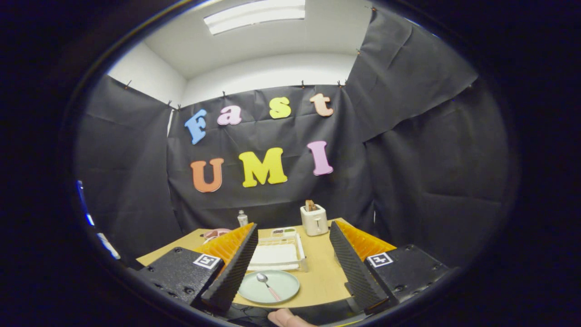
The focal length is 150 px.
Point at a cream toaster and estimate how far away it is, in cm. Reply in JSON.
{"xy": [313, 219], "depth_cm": 73.6}
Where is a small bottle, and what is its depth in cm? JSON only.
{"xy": [242, 218], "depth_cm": 77.7}
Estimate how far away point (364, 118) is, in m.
1.071
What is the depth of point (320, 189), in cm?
110.4
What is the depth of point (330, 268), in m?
0.387
